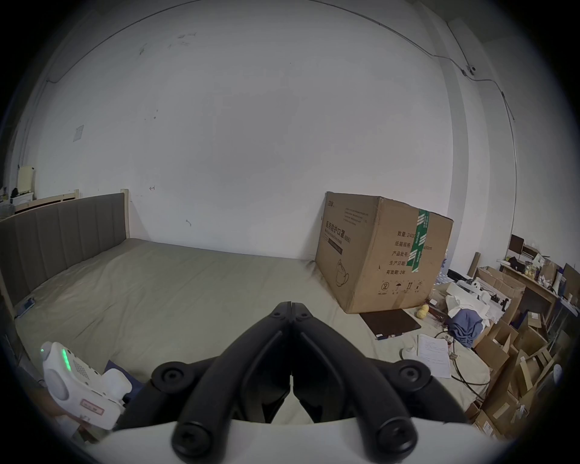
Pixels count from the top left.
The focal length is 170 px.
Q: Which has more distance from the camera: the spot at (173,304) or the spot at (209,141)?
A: the spot at (209,141)
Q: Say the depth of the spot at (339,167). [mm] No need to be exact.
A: 1103 mm
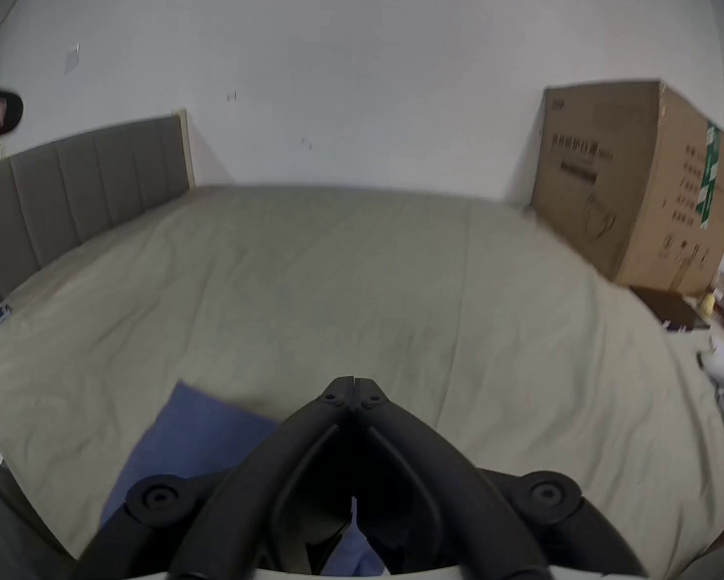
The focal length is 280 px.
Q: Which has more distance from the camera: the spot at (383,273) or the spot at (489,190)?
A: the spot at (489,190)
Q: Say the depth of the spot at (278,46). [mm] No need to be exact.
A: 766 mm
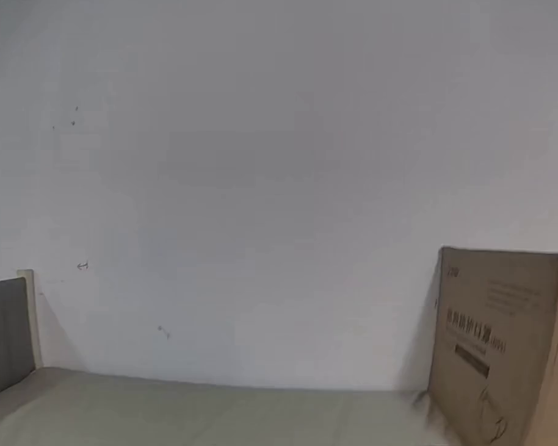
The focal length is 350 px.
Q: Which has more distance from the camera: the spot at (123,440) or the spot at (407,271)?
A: the spot at (407,271)
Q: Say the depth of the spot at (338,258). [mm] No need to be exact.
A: 1093 mm
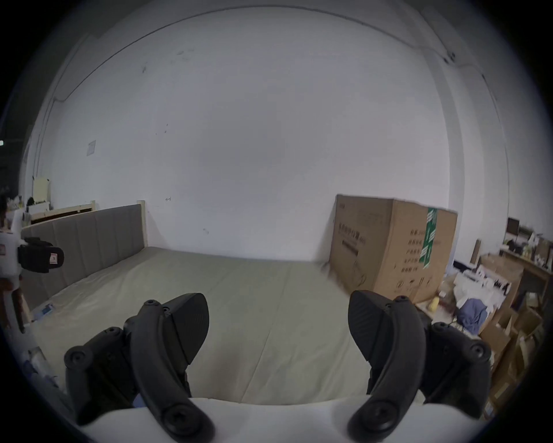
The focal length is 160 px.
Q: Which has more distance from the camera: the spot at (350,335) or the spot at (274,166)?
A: the spot at (274,166)
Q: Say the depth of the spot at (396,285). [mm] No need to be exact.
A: 562 mm
